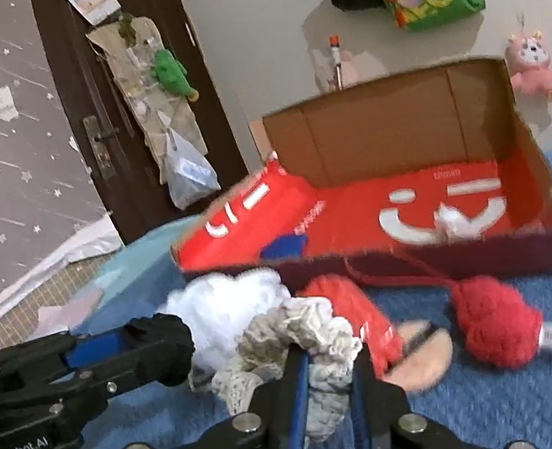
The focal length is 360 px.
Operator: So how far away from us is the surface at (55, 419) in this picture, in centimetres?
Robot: Its depth is about 10.1 centimetres.
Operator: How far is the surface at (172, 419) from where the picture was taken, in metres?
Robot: It's roughly 0.228 metres from the lens.
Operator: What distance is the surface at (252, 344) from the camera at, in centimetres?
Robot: Estimated at 12.2 centimetres.
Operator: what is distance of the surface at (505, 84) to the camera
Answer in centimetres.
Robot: The surface at (505, 84) sits about 35.0 centimetres away.
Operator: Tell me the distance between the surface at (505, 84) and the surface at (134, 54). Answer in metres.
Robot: 1.435 metres or so.
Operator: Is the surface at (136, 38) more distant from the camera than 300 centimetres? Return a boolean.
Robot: False
